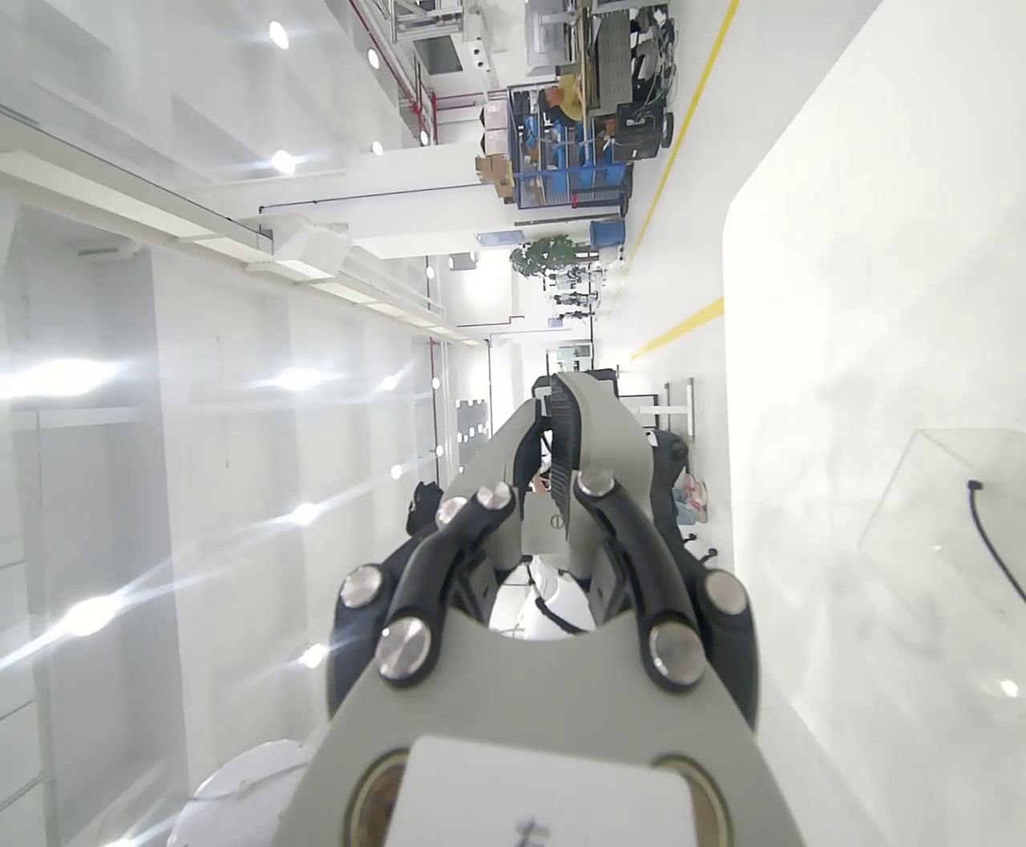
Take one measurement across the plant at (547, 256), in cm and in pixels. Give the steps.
True size ≈ 109.6 cm
Edge pixels: (514, 267), (576, 247)
Size in the image = sqrt((576 - 514)^2 + (267 - 247)^2) = 65 px
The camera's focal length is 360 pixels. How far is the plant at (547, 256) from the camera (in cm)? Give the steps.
Distance = focal length * true size / size in the image = 360 * 109.6 / 65 = 607.0 cm
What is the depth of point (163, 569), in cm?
334.1
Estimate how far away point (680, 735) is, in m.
0.049
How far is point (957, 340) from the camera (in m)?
0.199
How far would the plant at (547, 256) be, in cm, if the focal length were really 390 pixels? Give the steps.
Distance = focal length * true size / size in the image = 390 * 109.6 / 65 = 657.6 cm
